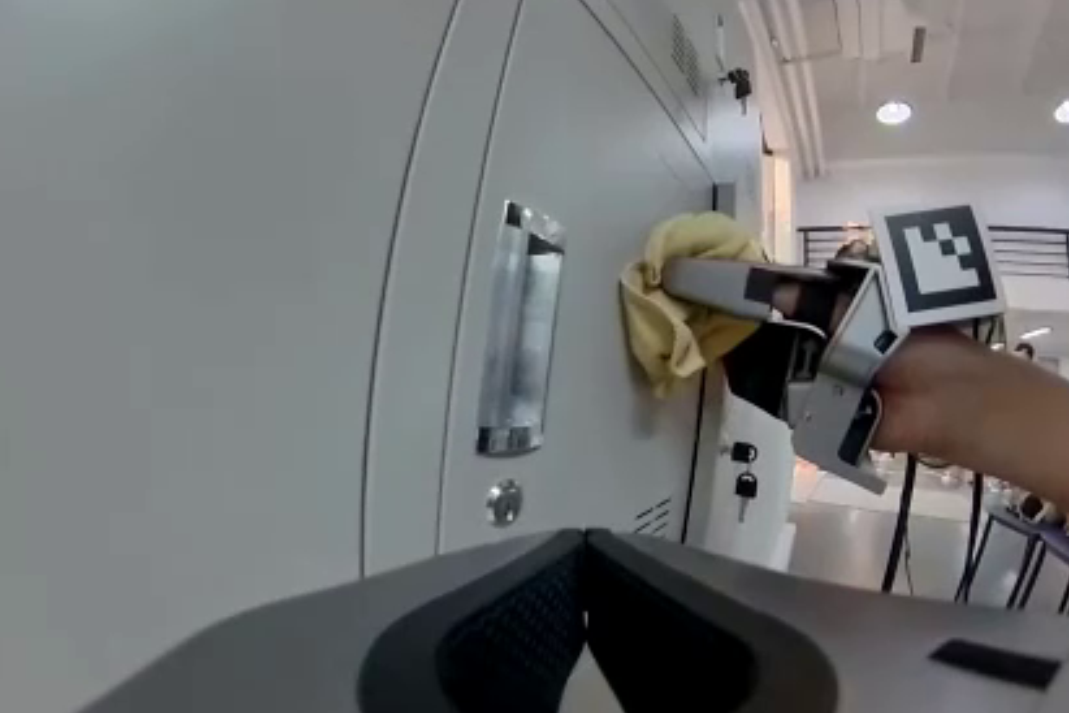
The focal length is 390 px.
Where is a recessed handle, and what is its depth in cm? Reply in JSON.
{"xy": [518, 365], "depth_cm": 17.0}
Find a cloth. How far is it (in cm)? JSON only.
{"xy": [674, 295], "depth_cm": 24.6}
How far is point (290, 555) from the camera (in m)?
0.092
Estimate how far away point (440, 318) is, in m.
0.136
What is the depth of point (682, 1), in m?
0.328
